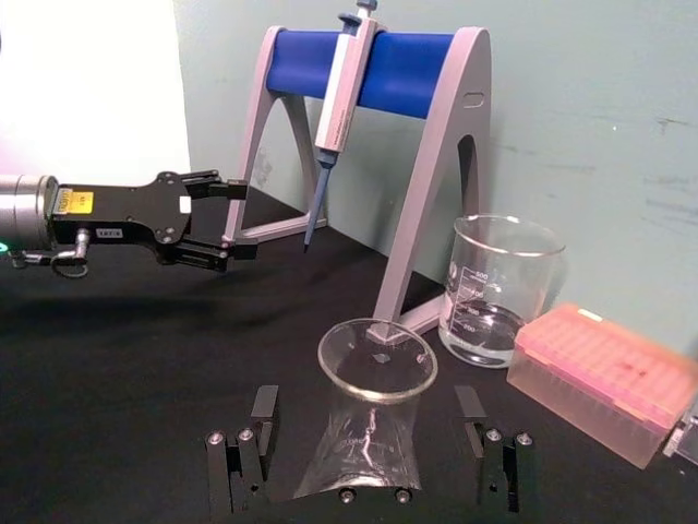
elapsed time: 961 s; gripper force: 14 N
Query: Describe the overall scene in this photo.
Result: A lab-style setup sits on a black surface against a pale wall, with a pipette hanging on a stand, clear glassware and a plastic box with a pinkish-orange lid. A black robotic gripper reaches in from the left, and the jaws of another gripper are visible at the bottom edge around a clear flask.
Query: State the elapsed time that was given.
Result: 961 s
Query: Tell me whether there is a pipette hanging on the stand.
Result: Yes, there is.
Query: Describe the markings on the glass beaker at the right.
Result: It has a white printed volume scale with numbers and graduation lines.
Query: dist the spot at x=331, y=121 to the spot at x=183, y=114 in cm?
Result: 76.1 cm
